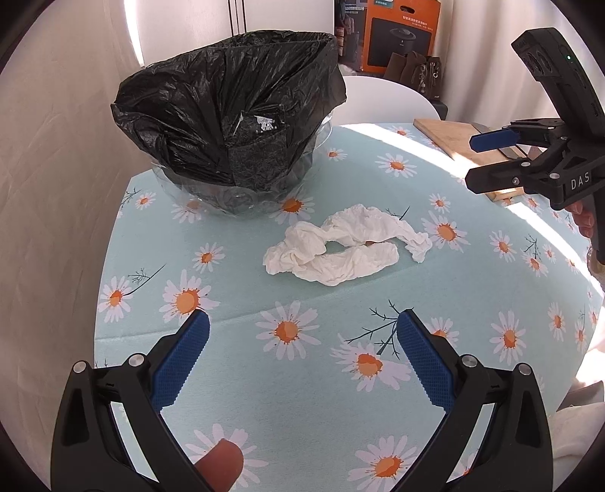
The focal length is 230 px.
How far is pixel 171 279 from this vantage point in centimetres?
22.0

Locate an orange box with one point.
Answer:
(400,30)

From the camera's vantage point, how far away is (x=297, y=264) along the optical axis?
0.194 metres

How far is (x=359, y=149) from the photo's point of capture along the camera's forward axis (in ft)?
1.149

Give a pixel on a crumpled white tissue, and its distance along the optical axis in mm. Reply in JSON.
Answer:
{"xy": [342, 246], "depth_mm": 234}

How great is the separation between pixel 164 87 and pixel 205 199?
119 mm

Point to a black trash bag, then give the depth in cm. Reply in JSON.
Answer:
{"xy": [235, 117], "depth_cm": 14.7}

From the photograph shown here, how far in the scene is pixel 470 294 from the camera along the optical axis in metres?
0.199

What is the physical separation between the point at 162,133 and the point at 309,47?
0.422 feet

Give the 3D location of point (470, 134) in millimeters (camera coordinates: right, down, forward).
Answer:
(392, -259, 390)

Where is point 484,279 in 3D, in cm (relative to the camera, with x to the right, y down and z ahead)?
(21.3, 3.8, 20.8)

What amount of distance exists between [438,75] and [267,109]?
1.127m

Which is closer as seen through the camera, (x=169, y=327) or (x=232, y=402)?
(x=232, y=402)

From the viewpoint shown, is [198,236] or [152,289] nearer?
[152,289]

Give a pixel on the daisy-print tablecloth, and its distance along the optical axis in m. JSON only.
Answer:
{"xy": [264, 382], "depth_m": 0.164}

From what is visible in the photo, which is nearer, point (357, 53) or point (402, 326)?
point (402, 326)

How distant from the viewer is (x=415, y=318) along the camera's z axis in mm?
95

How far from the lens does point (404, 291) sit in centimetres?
20.7

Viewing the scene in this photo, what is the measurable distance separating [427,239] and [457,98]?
1076 millimetres

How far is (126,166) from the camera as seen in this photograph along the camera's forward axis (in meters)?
0.610

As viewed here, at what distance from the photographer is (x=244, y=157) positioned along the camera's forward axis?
6.77 inches
